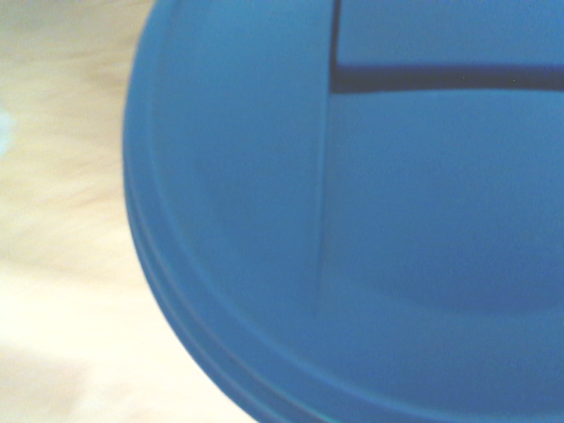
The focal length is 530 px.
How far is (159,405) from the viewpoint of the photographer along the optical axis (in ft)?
1.221

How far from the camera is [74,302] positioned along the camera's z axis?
0.389 meters

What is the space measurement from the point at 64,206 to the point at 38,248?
1.40 inches

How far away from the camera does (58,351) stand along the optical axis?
381mm

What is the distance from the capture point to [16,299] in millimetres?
390

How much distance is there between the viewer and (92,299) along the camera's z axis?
39.0cm

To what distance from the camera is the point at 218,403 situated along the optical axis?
373 mm

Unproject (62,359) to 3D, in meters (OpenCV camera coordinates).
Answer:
(-0.155, 0.108, 0.380)

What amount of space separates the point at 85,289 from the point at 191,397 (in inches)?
4.29

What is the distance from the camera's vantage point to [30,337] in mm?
383

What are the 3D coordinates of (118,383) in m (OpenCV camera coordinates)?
(-0.115, 0.124, 0.376)

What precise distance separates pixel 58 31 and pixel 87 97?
6.5 centimetres

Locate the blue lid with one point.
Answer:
(353,219)

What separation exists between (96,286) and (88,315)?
0.069ft

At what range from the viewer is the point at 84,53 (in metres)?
0.433
